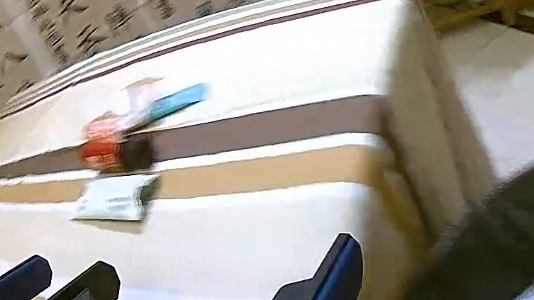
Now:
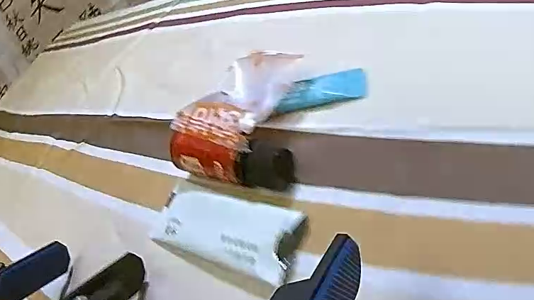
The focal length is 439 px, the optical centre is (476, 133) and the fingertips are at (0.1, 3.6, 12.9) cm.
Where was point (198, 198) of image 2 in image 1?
[99, 183]
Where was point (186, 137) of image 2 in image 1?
[88, 144]
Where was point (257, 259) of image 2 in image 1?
[126, 206]
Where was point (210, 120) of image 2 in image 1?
[100, 127]
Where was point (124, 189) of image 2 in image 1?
[55, 196]
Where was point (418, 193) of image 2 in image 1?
[222, 150]
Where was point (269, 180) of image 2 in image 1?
[139, 161]
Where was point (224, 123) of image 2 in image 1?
[108, 126]
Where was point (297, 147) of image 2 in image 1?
[156, 139]
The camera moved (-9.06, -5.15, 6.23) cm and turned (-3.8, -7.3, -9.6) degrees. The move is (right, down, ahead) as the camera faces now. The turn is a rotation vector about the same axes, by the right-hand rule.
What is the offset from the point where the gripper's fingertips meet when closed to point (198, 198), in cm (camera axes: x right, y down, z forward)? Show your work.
Match in image 1: (99, 183)
Lens distortion: too large to triangulate
Depth by eye ≈ 17.3 cm
Right of the camera ≈ -13.0 cm
Down from the camera ≈ 3.0 cm
From the fingertips = (right, down, depth) - fingertips = (-13.0, 3.0, 17.3) - (0.1, 3.6, 12.9) = (-13.1, -0.6, 4.4) cm
Would closing now pinch that exact spot? no
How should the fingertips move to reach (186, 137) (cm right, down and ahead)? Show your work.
Match in image 1: (88, 144)
Lens distortion: too large to triangulate
Depth by eye ≈ 17.7 cm
Right of the camera ≈ -13.9 cm
Down from the camera ≈ 0.2 cm
From the fingertips = (right, down, depth) - fingertips = (-13.9, 0.2, 17.7) - (0.1, 3.6, 12.9) = (-14.0, -3.4, 4.8) cm
Would closing now pinch that exact spot? no
